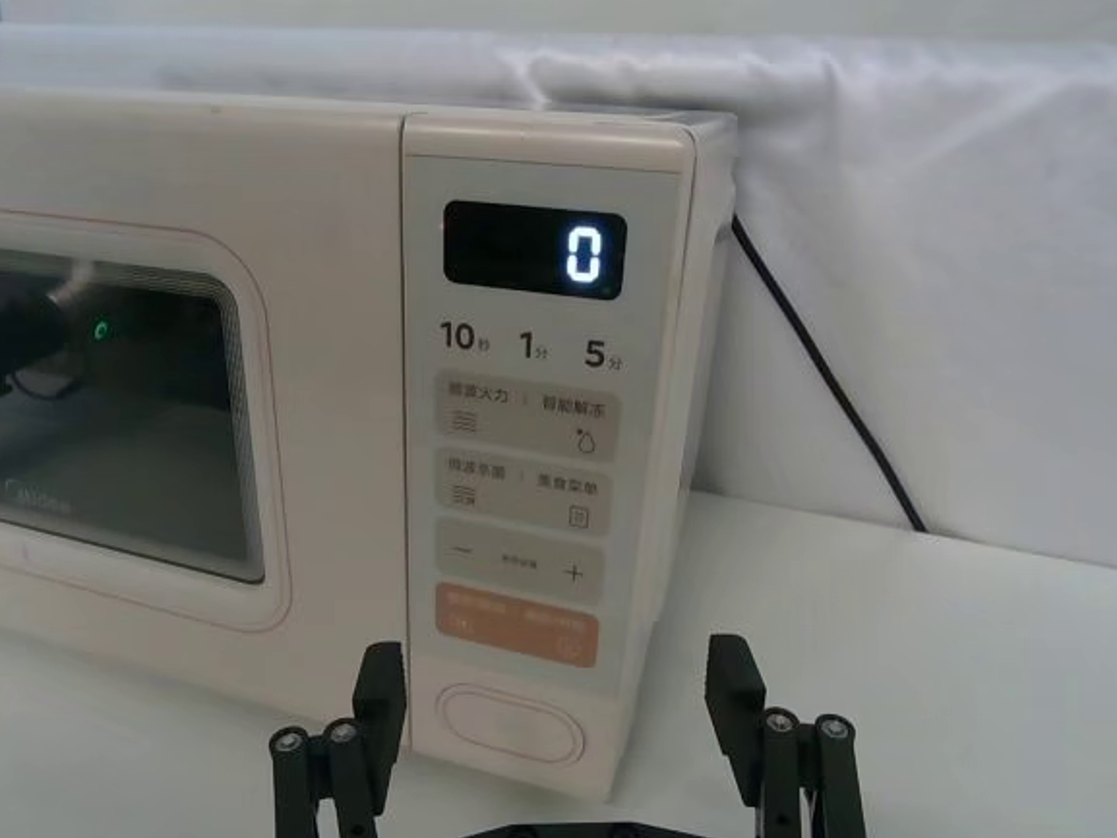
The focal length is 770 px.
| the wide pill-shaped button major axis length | 0.06m. |
